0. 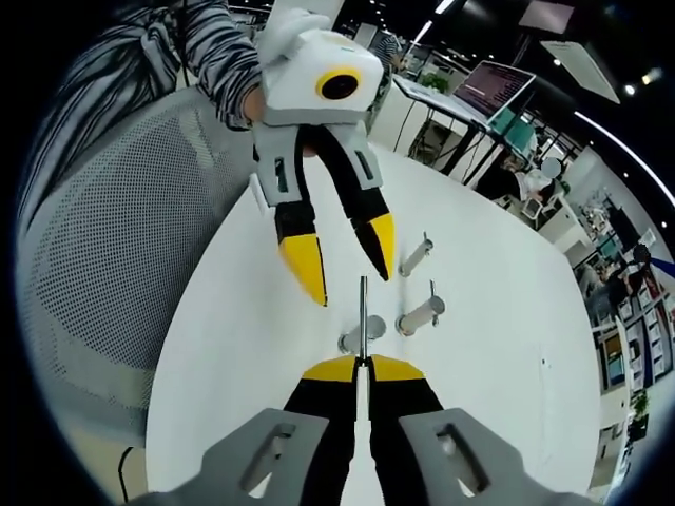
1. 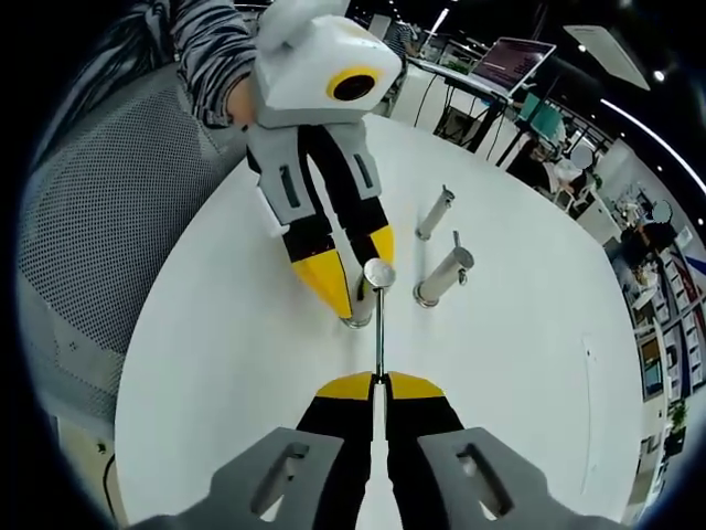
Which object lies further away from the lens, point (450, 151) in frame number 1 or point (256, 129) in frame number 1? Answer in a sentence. Between point (450, 151) in frame number 1 and point (256, 129) in frame number 1, the one lying at greater depth is point (450, 151) in frame number 1.
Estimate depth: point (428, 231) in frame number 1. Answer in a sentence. In camera coordinates, point (428, 231) in frame number 1 has a depth of 24.2 cm.
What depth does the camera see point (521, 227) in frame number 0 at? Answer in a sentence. The estimated depth of point (521, 227) in frame number 0 from the camera is 57.2 cm.
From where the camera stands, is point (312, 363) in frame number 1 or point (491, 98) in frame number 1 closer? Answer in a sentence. Between point (491, 98) in frame number 1 and point (312, 363) in frame number 1, the nearer to the camera turns out to be point (312, 363) in frame number 1.
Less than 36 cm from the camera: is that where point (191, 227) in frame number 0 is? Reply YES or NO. YES.
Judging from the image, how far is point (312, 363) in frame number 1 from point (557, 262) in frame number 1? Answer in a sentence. The vector from point (312, 363) in frame number 1 to point (557, 262) in frame number 1 has a length of 46.2 cm.
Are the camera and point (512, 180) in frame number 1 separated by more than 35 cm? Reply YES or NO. YES.
